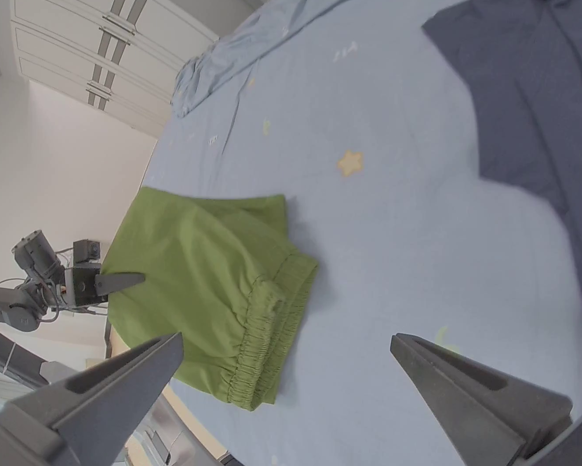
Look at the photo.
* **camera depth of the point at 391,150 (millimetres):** 237
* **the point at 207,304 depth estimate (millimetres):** 248
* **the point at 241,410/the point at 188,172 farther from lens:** point at 188,172
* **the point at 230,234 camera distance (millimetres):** 247
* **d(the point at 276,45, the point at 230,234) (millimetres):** 587
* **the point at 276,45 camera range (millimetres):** 519
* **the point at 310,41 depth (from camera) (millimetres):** 417
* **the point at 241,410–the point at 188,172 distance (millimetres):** 612
